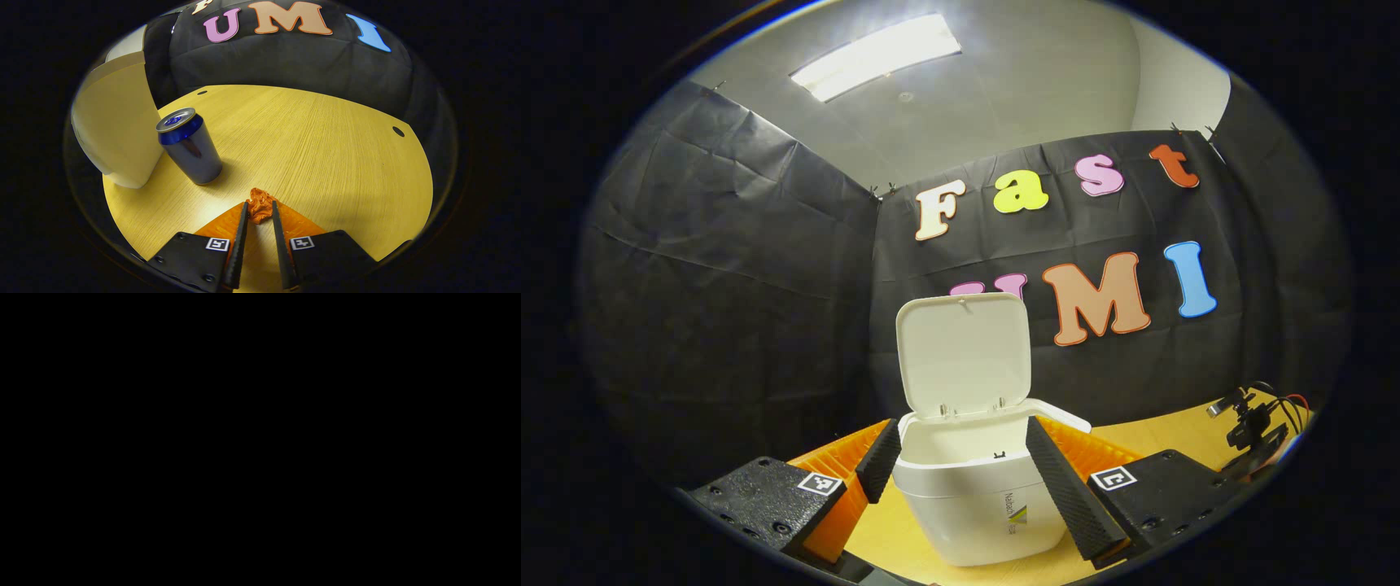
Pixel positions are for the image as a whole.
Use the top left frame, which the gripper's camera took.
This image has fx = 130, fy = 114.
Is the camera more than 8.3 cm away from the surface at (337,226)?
Yes

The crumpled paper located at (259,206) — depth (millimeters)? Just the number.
147

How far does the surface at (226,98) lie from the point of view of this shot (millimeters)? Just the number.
462

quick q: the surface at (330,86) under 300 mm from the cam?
No

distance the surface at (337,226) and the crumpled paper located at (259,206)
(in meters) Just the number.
0.111

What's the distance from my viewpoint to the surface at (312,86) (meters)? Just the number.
0.490

